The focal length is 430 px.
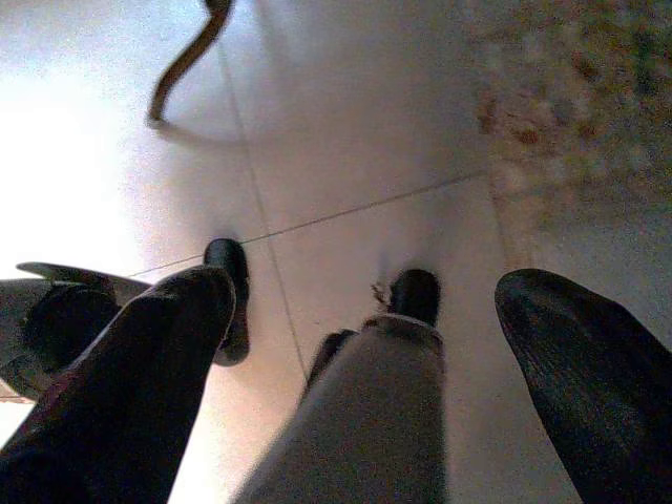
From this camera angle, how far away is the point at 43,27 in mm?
674

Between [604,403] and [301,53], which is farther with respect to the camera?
[301,53]

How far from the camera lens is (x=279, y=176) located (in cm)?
63.4

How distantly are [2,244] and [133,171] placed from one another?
0.892ft

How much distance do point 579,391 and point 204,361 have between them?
2.64 inches

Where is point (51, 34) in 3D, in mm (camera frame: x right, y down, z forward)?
(-449, -336, 672)

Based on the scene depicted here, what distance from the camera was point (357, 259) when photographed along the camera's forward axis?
2.058 ft

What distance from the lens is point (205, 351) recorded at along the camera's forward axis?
0.268 ft

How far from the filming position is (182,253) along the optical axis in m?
0.662

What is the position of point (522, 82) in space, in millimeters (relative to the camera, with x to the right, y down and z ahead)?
(259, -229, 590)

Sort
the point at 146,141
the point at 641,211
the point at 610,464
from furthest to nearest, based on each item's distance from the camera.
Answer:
1. the point at 146,141
2. the point at 641,211
3. the point at 610,464

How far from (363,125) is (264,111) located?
0.490ft

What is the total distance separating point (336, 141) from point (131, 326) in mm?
575

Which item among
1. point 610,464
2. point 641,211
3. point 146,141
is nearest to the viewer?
point 610,464

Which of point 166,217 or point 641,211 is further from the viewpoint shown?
point 166,217

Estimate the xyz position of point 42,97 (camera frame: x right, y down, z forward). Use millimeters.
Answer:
(-471, -240, 680)

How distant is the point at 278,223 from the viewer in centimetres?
63.9

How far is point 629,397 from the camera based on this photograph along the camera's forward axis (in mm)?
62

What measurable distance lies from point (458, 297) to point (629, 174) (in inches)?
10.94

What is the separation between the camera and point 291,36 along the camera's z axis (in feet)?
2.015

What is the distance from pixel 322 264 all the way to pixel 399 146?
20.4cm

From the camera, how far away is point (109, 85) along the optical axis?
2.160 feet

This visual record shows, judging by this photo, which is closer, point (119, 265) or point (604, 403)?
point (604, 403)
